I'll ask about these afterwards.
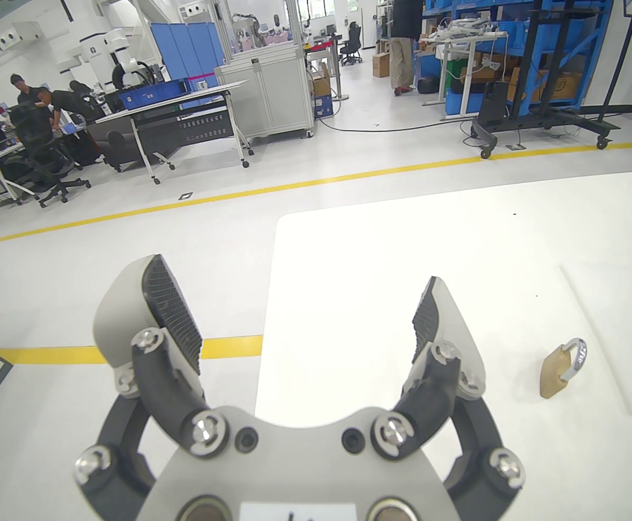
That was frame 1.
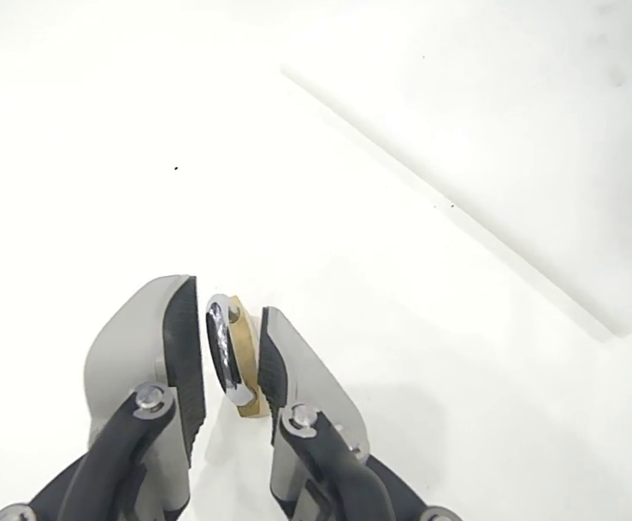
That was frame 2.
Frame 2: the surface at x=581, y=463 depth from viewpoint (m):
0.16
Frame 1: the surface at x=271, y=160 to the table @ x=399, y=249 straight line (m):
2.45
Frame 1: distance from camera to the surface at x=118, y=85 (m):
2.56
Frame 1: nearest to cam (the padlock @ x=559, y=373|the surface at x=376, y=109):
padlock @ x=559, y=373
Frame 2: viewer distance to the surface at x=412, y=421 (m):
0.16
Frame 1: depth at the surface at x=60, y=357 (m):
1.16
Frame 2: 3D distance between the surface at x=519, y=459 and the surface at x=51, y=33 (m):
0.34
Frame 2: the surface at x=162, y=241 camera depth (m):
0.19
